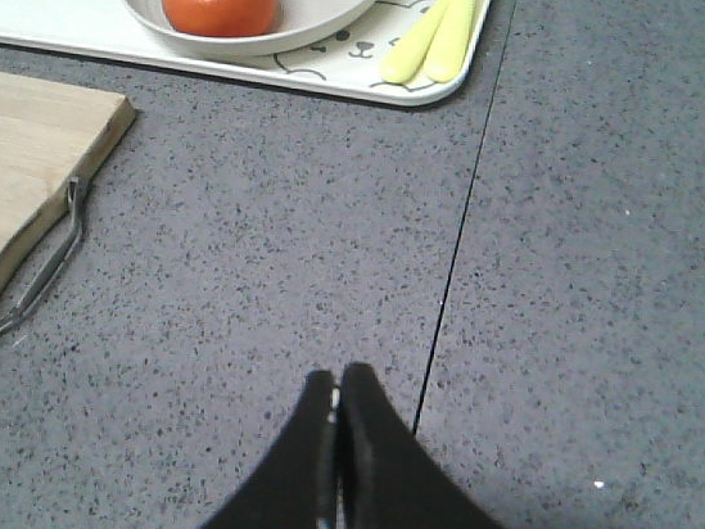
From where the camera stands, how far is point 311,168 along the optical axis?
0.36 metres

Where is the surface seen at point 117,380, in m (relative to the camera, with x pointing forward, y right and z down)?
(0.292, -0.108, 0.053)

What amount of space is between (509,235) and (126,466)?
8.20 inches

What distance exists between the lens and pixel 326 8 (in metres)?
0.43

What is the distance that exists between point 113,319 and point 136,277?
0.97 inches

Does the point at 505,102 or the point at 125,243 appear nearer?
the point at 125,243

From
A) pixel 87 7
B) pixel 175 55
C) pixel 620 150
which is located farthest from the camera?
pixel 87 7

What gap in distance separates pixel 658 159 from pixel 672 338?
108 mm

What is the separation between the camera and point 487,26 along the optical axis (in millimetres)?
415

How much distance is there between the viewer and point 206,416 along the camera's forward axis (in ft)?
0.92

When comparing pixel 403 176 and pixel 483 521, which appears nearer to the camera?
pixel 483 521

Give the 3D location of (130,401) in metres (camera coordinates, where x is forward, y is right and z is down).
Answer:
(0.286, -0.100, 0.062)

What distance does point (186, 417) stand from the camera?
0.28 m

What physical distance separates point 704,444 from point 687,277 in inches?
3.14

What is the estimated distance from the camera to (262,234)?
0.33 meters

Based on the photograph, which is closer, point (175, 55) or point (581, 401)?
point (581, 401)

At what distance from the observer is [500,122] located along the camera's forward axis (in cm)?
36.6

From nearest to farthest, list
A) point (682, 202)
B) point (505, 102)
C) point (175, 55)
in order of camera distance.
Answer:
point (682, 202)
point (505, 102)
point (175, 55)

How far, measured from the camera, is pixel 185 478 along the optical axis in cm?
26.6

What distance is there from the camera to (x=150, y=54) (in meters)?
0.40

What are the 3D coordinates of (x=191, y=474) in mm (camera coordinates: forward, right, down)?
(266, -67, 87)

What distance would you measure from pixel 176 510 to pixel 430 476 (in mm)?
211

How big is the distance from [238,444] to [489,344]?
4.69 inches
